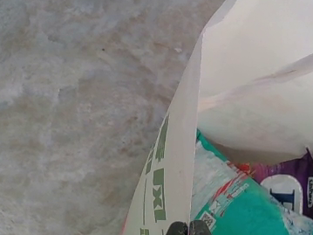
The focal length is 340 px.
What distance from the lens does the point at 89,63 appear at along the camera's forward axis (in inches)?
14.82

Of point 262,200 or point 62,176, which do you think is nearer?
point 262,200

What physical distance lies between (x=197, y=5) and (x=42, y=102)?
0.226 metres

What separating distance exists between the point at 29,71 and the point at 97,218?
0.163 meters

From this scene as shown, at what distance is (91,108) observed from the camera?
361mm

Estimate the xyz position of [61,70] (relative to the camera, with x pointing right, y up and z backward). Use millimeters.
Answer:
(-99, 49, -366)

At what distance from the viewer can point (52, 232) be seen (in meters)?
0.316

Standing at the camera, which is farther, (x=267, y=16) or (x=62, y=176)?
(x=62, y=176)

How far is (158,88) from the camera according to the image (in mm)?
386

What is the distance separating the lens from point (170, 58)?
401 mm

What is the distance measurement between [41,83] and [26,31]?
6.2 cm

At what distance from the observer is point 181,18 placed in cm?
42.4

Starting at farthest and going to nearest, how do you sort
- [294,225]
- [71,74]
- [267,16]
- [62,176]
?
[71,74]
[62,176]
[294,225]
[267,16]

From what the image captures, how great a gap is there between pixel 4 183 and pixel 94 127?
9.6cm

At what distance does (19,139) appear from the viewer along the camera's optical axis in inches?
13.20

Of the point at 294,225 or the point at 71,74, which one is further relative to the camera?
the point at 71,74

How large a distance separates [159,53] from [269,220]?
0.766 ft

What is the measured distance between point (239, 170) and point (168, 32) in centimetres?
21.1

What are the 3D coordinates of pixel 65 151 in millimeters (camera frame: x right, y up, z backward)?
(-88, -33, -341)

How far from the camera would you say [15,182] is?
322 mm

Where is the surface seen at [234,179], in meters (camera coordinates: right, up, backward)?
(0.062, -0.048, -0.263)

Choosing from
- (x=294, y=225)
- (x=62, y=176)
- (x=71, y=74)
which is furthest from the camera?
(x=71, y=74)

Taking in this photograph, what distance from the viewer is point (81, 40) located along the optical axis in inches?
15.06
